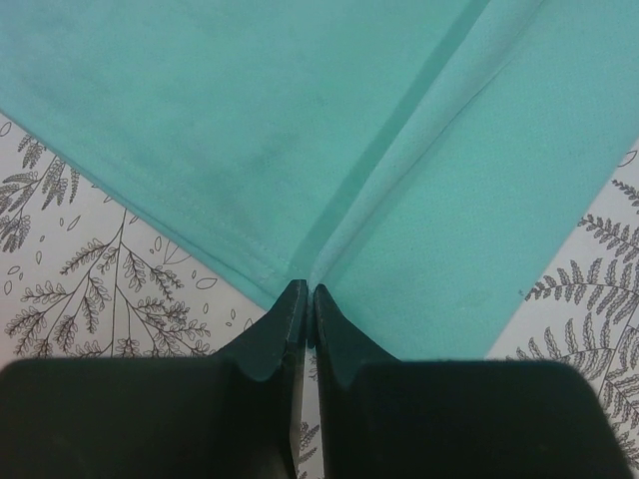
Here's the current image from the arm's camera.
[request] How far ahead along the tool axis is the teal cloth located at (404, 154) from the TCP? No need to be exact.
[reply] About 2 inches.
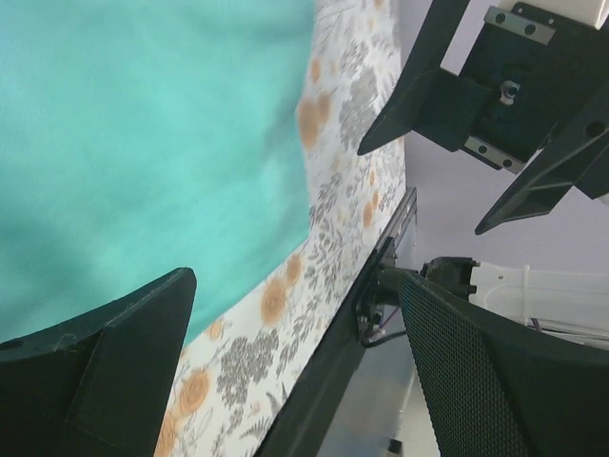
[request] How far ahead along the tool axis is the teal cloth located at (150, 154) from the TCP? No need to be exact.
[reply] About 3 inches.
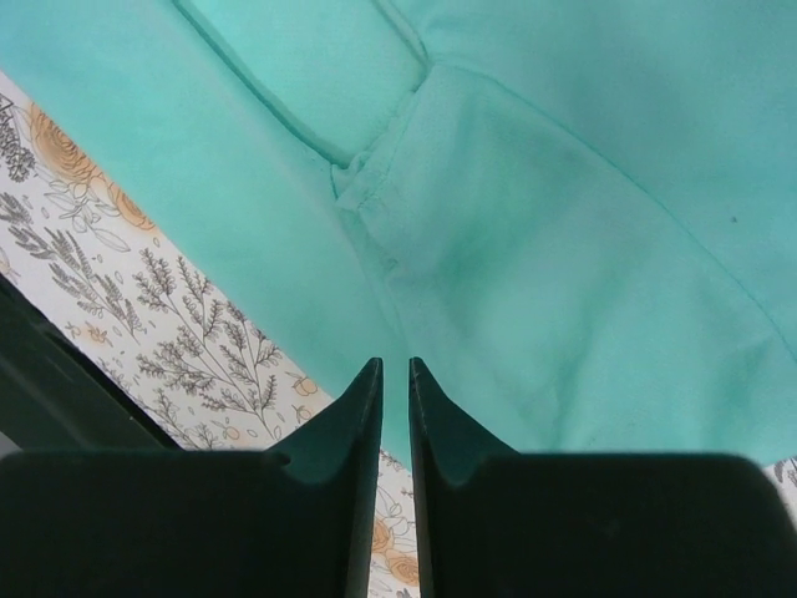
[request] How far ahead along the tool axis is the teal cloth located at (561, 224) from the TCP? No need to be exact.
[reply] About 2 inches.
